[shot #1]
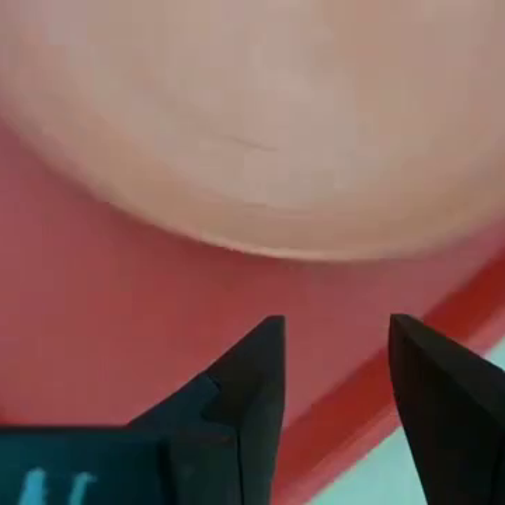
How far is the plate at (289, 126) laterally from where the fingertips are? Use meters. 0.011m to the left
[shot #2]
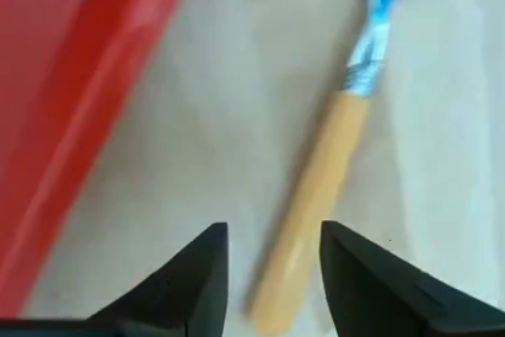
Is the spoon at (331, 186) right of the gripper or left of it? right
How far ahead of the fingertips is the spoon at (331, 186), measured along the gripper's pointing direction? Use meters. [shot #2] 0.033m
